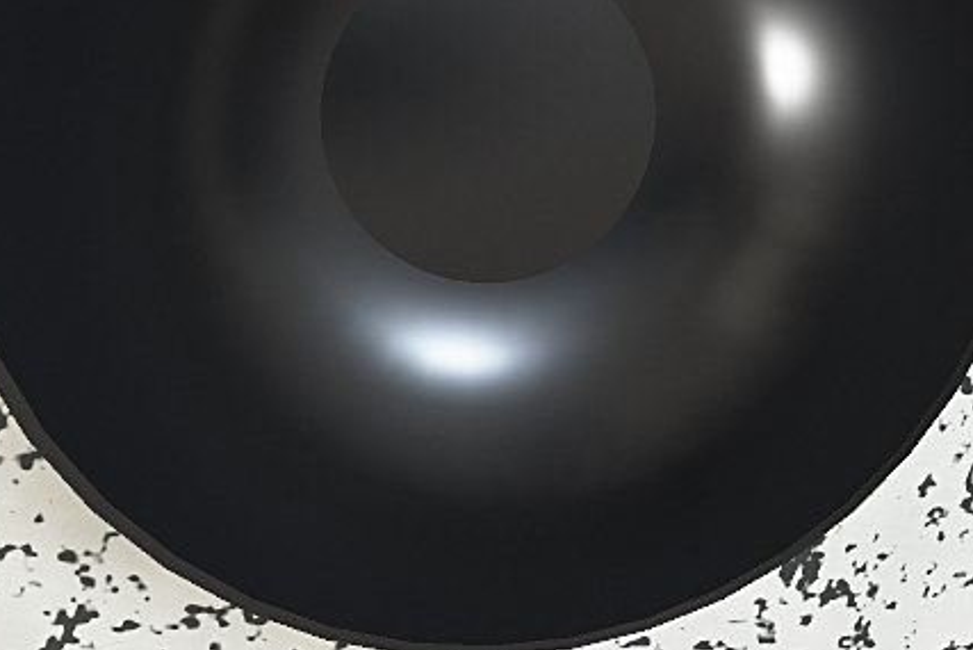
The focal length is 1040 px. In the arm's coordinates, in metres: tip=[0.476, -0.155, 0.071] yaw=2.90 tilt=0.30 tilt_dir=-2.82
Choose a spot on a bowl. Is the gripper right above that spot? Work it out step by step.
Bowl: pixel (481, 172)
Spot straight below the gripper: (406, 154)
Offset right in the picture ≈ 0.017 m
Offset up in the picture ≈ -0.005 m
Picture right, in the arm's axes = (cos(yaw), sin(yaw)) = (cos(2.90), sin(2.90)) = (-0.971, 0.239)
Picture up, in the arm's axes = (-sin(yaw), cos(yaw)) = (-0.239, -0.971)
Move = offset right × picture right + offset up × picture up = 0.017 × (-0.971, 0.239) + (-0.005) × (-0.239, -0.971) = (-0.015, 0.009) m
Target = tip + move = (0.476, -0.155) + (-0.015, 0.009) = (0.461, -0.146) m
Length of the move = √((-0.015)² + 0.009²) = 0.017 m
Lined up (within 0.02 m)? 0.017 < 0.02, so yes
